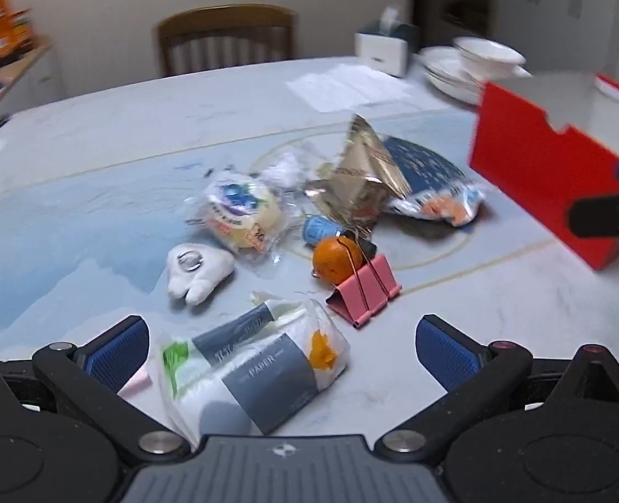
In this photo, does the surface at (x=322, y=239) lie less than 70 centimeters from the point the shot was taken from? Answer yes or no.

Yes

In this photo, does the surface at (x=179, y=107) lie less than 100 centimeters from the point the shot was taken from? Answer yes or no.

Yes

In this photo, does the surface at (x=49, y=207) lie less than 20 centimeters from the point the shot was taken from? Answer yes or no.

No

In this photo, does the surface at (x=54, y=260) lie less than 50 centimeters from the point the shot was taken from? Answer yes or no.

Yes

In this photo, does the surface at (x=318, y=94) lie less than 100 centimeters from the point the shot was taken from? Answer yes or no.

Yes

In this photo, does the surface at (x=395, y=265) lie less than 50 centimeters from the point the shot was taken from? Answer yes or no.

Yes

